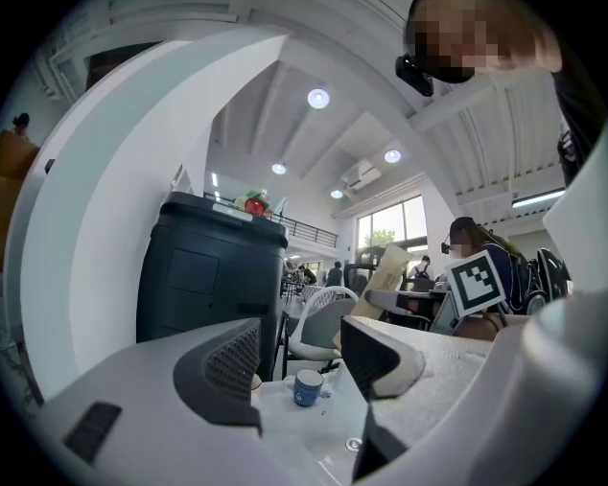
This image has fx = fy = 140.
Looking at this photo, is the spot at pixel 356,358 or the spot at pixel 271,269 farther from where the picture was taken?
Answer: The spot at pixel 271,269, I'd say.
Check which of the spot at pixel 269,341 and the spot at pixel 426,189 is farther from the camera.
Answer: The more distant is the spot at pixel 426,189.
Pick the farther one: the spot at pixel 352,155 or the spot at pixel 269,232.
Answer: Looks like the spot at pixel 352,155.
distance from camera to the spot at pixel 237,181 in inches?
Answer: Roughly 216.8 inches.
